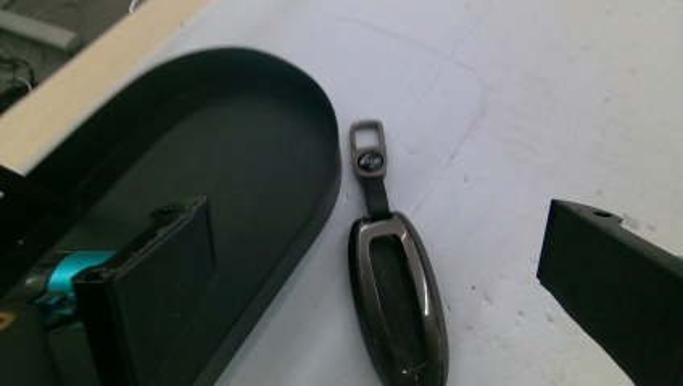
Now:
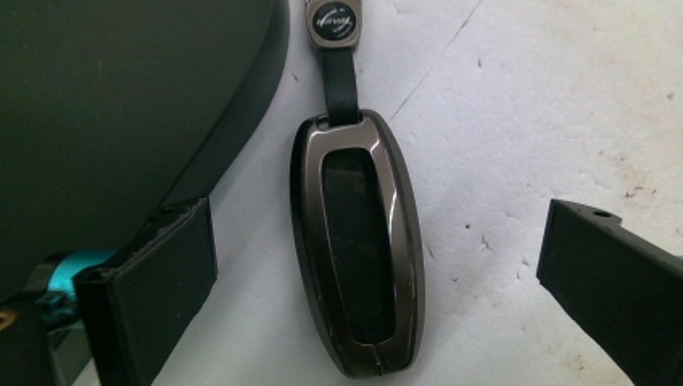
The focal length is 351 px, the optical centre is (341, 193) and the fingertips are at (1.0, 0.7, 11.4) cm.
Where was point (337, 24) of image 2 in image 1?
[372, 163]
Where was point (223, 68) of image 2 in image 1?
[301, 192]
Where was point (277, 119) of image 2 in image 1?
[336, 222]
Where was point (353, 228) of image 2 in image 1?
[393, 289]
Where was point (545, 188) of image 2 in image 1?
[525, 258]
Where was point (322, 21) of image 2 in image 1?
[363, 161]
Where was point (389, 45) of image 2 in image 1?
[405, 173]
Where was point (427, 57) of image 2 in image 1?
[431, 178]
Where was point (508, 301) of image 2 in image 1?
[513, 343]
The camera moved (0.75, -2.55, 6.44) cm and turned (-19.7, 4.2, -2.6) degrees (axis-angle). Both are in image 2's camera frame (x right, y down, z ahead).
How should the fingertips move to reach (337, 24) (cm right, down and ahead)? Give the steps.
In image 1: (372, 163)
Lens distortion: small
Corrected for the turn = (372, 163) rotated by (19.7, -4.2, 2.6) degrees = (352, 34)
Shift in x = 352 - 337 = 15 px
Pixels from centre = 352 - 341 = 11 px
Depth = (focal length · move right - pixels from centre · move ahead) / shift = (351 · 0.75 - 11 · 6.44) / 15 = (263.25 - 70.84) / 15 = 192.41 / 15 = 12.8 cm
Right of the camera = (x - centre x) · depth / focal length = (337 - 341) · 12.8 / 351 = -0.1 cm
Down from the camera = (y - centre y) · depth / focal length = (24 - 193) · 12.8 / 351 = -6.2 cm
From the fingertips = (right, down, depth) - fingertips = (-0.1, -6.2, 12.8) - (1.0, 0.7, 11.4) = (-1.1, -6.9, 1.4) cm
Would the fingertips close on that exact spot? no
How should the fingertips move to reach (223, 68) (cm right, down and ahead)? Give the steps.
In image 1: (301, 192)
Lens distortion: small
Corrected for the turn = (301, 192) rotated by (19.7, -4.2, 2.6) degrees = (274, 63)
Shift in x = 274 - 223 = 51 px
Pixels from centre = 274 - 341 = -67 px
Depth = (focal length · move right - pixels from centre · move ahead) / shift = (351 · 0.75 - (-67) · 6.44) / 51 = (263.25 - (-431.48)) / 51 = 694.73 / 51 = 13.6 cm
Right of the camera = (x - centre x) · depth / focal length = (223 - 341) · 13.6 / 351 = -4.6 cm
Down from the camera = (y - centre y) · depth / focal length = (68 - 193) · 13.6 / 351 = -4.8 cm
From the fingertips = (right, down, depth) - fingertips = (-4.6, -4.8, 13.6) - (1.0, 0.7, 11.4) = (-5.6, -5.5, 2.2) cm
Would the fingertips close on that exact spot? no
